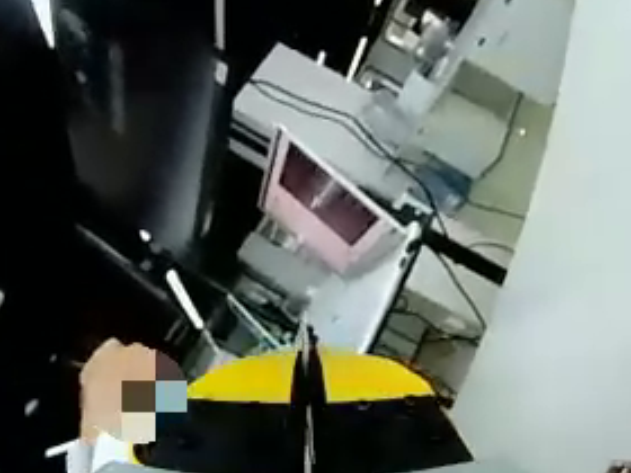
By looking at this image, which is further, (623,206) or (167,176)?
(167,176)

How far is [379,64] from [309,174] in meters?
5.52

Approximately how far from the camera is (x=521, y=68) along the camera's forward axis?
101.57 inches

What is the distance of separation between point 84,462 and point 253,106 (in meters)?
4.70

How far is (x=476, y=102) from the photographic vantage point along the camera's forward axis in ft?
11.62

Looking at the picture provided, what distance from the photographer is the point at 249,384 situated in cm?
9.5

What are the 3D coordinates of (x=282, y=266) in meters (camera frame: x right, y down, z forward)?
(-0.386, 0.367, 5.690)

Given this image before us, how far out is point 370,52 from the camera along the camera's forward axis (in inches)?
226.97

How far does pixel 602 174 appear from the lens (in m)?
0.45

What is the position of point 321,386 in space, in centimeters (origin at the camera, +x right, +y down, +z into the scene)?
(0.1, 3.2, 9.9)

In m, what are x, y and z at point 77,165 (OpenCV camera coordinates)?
(-0.553, -0.146, 1.007)

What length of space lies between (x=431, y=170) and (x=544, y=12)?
1.93 m

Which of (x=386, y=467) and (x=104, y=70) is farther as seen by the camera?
(x=104, y=70)

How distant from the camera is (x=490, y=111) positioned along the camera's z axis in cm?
353.5

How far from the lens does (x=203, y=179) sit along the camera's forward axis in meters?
0.74

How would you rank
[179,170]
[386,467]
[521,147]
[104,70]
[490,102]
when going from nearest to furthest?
[386,467]
[104,70]
[179,170]
[521,147]
[490,102]

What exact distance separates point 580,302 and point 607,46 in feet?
1.38

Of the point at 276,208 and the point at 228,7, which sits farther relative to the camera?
the point at 228,7

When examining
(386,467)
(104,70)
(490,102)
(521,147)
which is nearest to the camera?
(386,467)

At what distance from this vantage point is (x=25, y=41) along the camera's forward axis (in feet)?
6.70

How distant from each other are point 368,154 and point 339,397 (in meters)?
4.43

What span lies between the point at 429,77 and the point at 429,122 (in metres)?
0.60

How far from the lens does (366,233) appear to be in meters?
0.74
